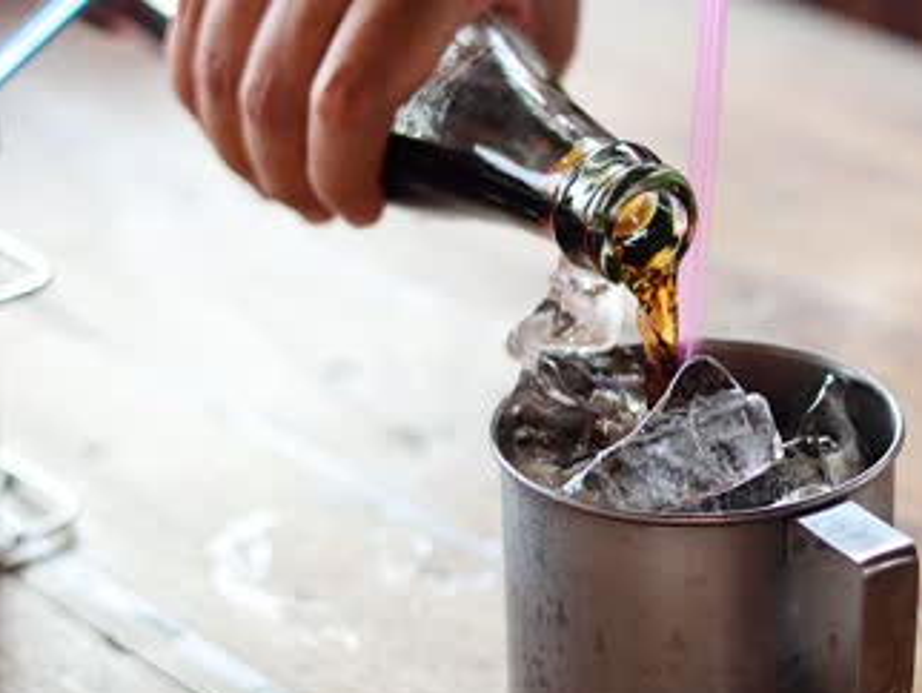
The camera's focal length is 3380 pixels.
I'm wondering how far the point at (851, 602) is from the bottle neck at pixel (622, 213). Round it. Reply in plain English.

As the crow flies, the bottle neck at pixel (622, 213) to the point at (851, 602) is 12 cm.

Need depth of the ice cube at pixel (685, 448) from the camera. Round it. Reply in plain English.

The camera sees the ice cube at pixel (685, 448) at a depth of 65 cm.

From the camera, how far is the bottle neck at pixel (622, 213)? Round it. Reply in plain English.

The bottle neck at pixel (622, 213) is at a depth of 69 cm.

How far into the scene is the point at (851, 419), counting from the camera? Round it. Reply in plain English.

The camera depth at the point at (851, 419) is 68 cm.

